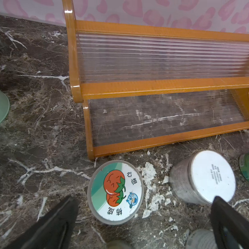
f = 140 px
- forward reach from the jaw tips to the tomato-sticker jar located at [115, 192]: 7.8 cm
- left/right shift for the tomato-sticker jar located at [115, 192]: 4.0 cm left
